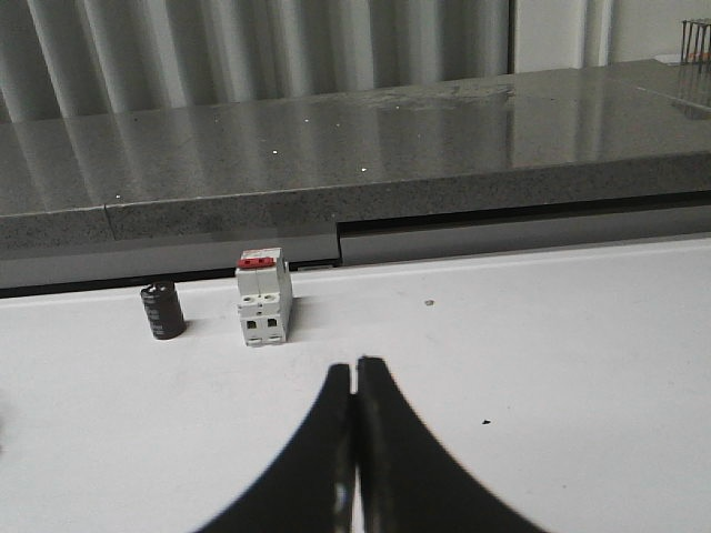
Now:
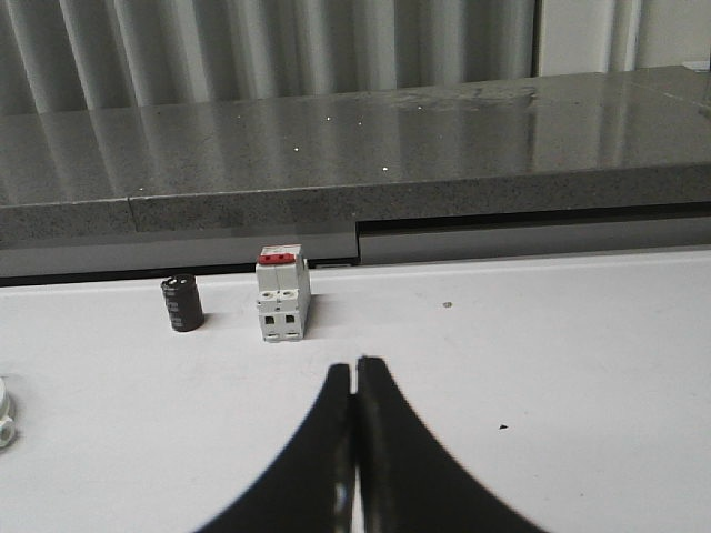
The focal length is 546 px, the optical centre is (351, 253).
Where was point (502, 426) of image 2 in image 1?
[485, 422]
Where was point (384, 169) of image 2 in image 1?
[363, 169]
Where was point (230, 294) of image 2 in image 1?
[211, 300]
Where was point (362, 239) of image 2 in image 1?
[343, 240]
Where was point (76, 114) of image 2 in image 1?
[51, 123]
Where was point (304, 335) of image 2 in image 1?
[287, 339]
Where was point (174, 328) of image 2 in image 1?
[155, 336]
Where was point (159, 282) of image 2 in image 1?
[138, 290]
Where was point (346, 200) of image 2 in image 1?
[325, 201]
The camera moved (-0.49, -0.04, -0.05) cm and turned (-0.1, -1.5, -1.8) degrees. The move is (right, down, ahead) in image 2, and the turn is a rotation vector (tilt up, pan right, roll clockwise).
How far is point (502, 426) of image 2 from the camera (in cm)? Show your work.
Match in image 1: (485, 422)
Lens distortion: small
With the camera's turn undone = (485, 422) rotated by (0.1, 1.5, 1.8) degrees = (495, 426)
Disparity in x = 495 − 502 = -7 px, too small to triangulate
Depth ≈ 36.5 cm
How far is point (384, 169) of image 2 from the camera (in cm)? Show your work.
Match in image 1: (363, 169)
Lens distortion: small
With the camera's turn undone = (363, 169) rotated by (0.1, 1.5, 1.8) degrees = (380, 169)
Disparity in x = 380 − 384 = -4 px, too small to triangulate
Depth ≈ 58.5 cm
